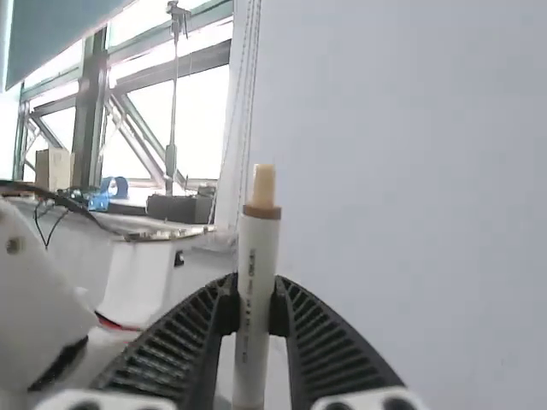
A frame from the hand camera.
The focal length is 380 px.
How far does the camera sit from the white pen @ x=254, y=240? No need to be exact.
~5 in
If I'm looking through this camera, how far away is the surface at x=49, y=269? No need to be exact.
~5 in
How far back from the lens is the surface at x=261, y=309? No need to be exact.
~5 in
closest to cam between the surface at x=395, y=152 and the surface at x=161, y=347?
the surface at x=161, y=347
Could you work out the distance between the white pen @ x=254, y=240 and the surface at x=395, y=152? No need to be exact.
~15 in
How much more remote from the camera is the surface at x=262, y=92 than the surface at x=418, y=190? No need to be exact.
~7 in
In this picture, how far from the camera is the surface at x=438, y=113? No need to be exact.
~17 in
